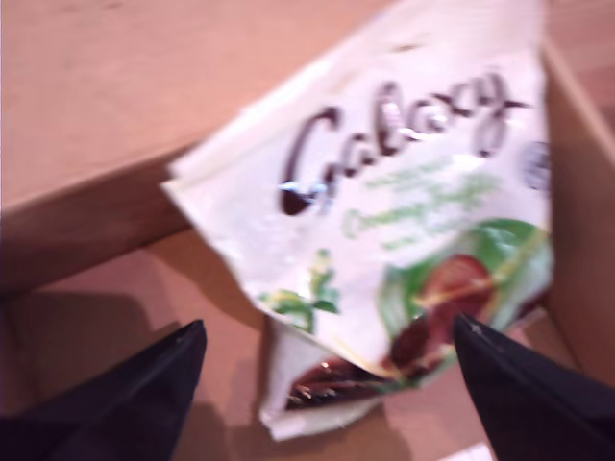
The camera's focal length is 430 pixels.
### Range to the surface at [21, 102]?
~10.1 cm

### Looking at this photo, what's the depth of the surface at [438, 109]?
~12.5 cm

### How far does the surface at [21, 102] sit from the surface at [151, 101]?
~2.9 cm

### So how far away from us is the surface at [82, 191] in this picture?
~10.7 cm

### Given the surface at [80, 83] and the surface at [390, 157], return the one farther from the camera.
the surface at [390, 157]

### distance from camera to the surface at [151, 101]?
~10.6 cm

